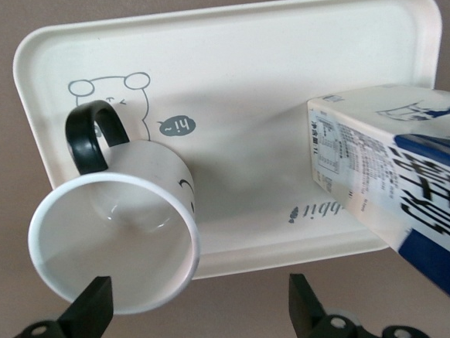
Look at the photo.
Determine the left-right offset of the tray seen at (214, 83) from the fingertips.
0.5 cm right
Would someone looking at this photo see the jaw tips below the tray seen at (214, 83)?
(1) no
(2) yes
2
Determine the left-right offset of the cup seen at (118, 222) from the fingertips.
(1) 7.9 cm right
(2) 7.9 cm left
2
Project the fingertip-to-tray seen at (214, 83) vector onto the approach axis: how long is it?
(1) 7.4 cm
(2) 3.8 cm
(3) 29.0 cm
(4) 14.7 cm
1
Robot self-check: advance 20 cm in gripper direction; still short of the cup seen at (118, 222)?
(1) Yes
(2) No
2
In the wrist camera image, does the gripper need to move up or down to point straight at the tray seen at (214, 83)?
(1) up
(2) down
1
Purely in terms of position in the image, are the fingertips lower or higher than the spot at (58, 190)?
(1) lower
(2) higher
1
